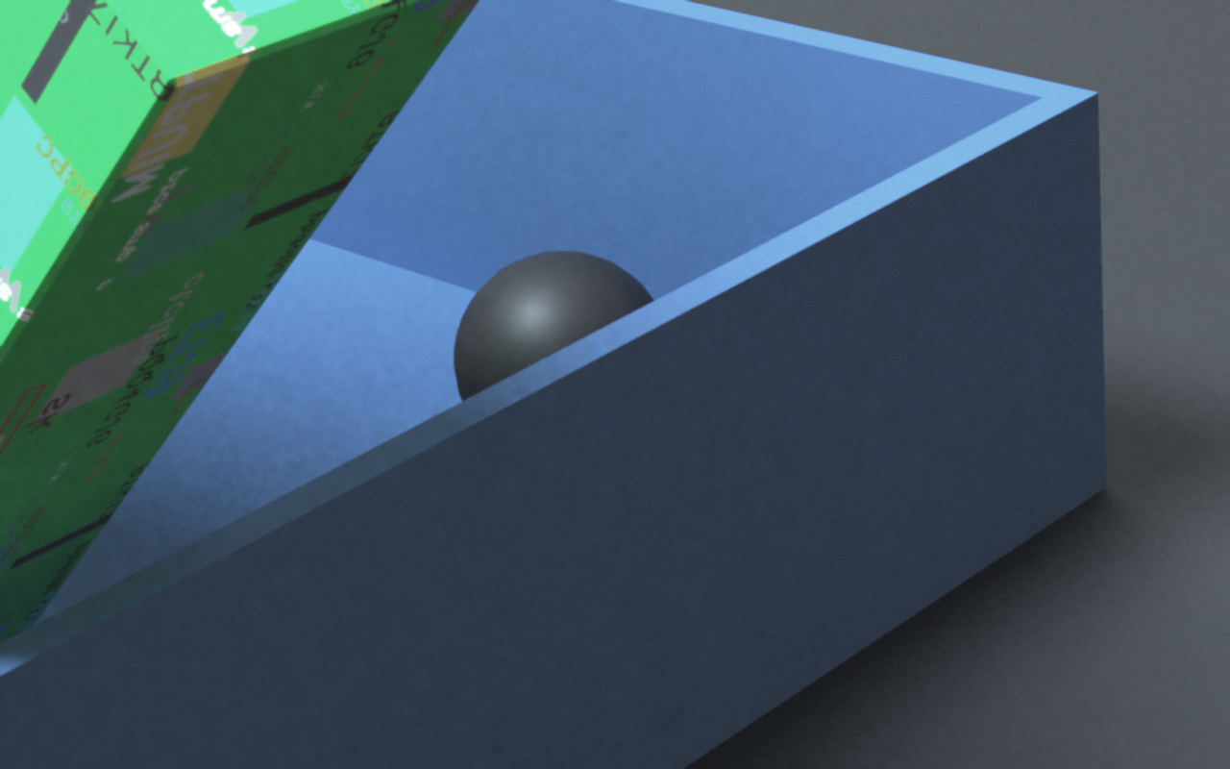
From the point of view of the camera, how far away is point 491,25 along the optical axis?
63.0 cm

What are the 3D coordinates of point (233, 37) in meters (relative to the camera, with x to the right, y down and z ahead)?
(-0.040, -0.036, 0.335)

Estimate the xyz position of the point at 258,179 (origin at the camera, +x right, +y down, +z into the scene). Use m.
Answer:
(-0.041, -0.024, 0.368)

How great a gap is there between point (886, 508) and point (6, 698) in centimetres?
17.6

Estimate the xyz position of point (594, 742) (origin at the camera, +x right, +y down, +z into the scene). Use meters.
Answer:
(-0.003, 0.054, 0.482)

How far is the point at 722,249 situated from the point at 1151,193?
0.13 m

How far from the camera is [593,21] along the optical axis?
60.9cm

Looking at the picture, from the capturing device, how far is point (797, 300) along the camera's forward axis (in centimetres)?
49.2

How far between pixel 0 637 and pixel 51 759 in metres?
0.06

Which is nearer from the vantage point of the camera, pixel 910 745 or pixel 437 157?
pixel 910 745

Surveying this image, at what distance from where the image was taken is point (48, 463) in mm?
403

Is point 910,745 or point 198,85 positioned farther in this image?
point 910,745

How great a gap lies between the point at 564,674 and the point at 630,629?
1.5 centimetres

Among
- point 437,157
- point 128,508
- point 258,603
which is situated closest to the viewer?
point 258,603

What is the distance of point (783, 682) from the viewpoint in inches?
20.23

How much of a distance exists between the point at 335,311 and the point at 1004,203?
183mm

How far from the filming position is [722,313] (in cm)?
48.0

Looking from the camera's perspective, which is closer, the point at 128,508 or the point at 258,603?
the point at 258,603

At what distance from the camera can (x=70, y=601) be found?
1.836ft

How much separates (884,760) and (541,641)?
0.06m

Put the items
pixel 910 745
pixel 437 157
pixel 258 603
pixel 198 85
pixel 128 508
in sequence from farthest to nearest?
pixel 437 157
pixel 128 508
pixel 910 745
pixel 258 603
pixel 198 85

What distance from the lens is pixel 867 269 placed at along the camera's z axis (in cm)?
50.3

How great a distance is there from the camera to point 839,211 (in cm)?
50.2
